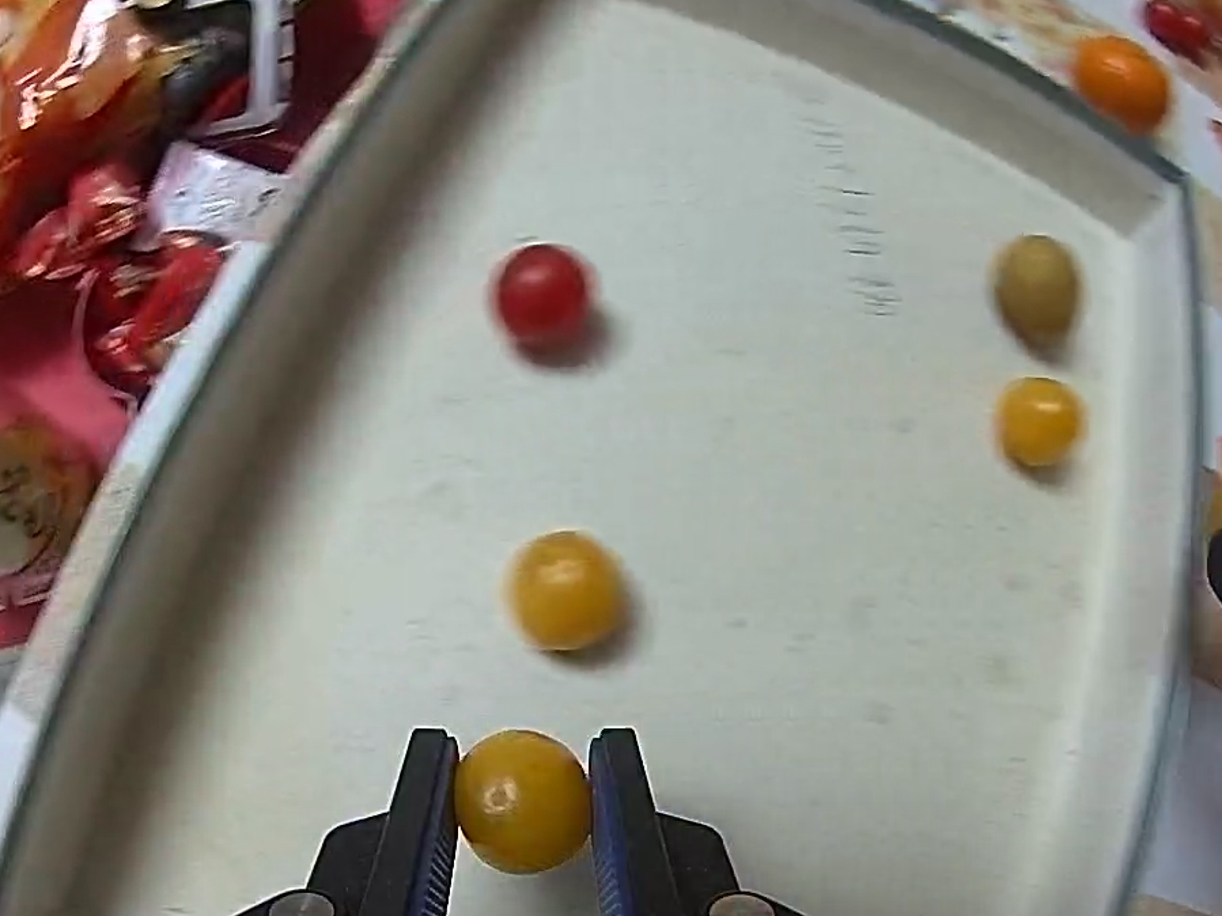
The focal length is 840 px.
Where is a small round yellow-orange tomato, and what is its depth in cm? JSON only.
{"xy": [519, 799], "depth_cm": 11.2}
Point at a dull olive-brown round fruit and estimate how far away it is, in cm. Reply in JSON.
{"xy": [1039, 284], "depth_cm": 17.4}
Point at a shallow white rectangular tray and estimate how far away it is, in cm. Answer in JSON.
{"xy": [844, 699], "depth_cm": 16.7}
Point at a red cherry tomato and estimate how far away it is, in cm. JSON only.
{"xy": [543, 292], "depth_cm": 16.6}
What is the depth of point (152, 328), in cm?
32.5
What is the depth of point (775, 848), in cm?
16.0
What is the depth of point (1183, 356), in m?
0.168
